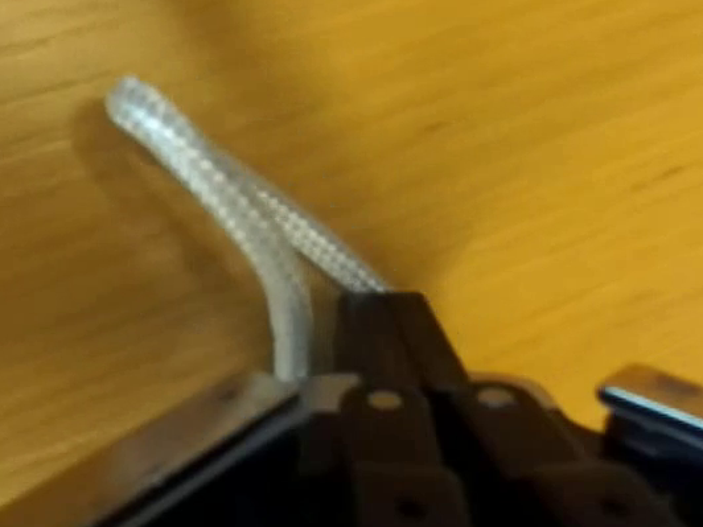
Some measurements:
the surface at column 690, row 460 vs the surface at column 73, row 40 nearer	the surface at column 690, row 460
the surface at column 235, row 268 distance from lens	164mm
sensor-to-surface at column 691, row 1 distance	198mm
the surface at column 576, row 5 observed depth	187mm
Euclidean distance the surface at column 323, row 116 to the surface at column 576, row 5	55mm
the surface at column 102, row 385 z distance from camera	156mm
estimated depth of the surface at column 323, row 116	168mm
the surface at column 690, row 460–the surface at column 235, row 268 distance	76mm
